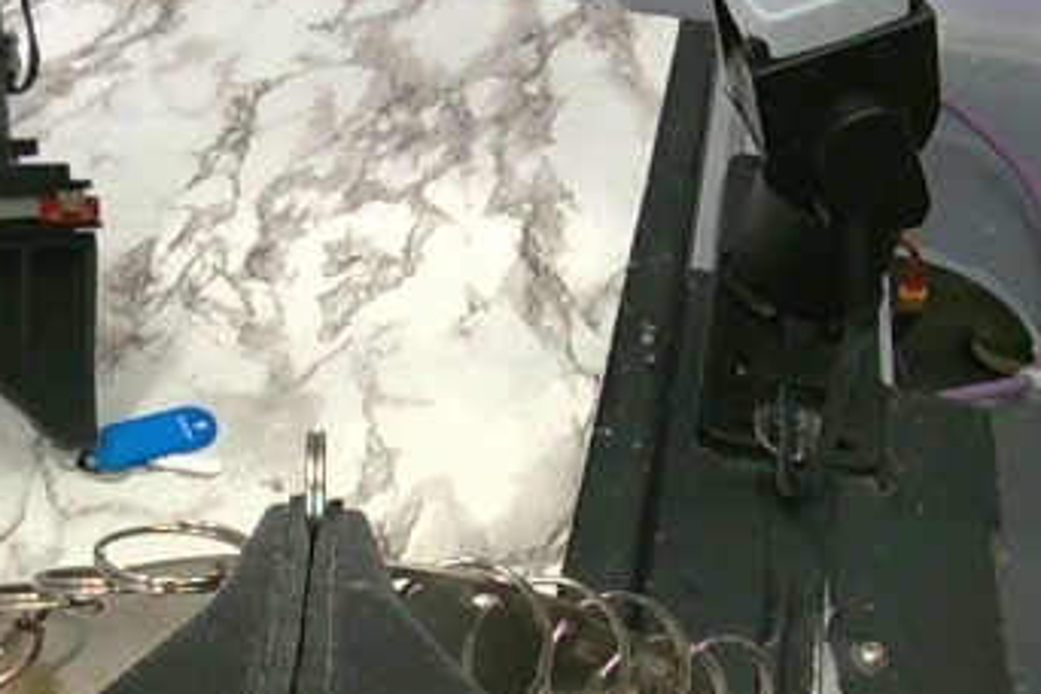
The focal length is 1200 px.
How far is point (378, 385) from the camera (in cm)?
47.9
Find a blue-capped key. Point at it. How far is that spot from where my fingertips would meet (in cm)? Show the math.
Where the fingertips would meet: pixel (319, 539), depth ≈ 14.9 cm
Blue-capped key: pixel (175, 433), depth ≈ 44.8 cm
Forward = object depth − fingertip depth = 44.8 − 14.9 = 29.9 cm
Right of the fingertips ≈ -6.7 cm
Down from the fingertips ≈ -0.2 cm
Total distance = √(forward² + right² + down²) = √(29.9² + (-6.7)² + (-0.2)²) = 30.6 cm
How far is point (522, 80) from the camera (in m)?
0.645
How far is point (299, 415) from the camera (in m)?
0.464
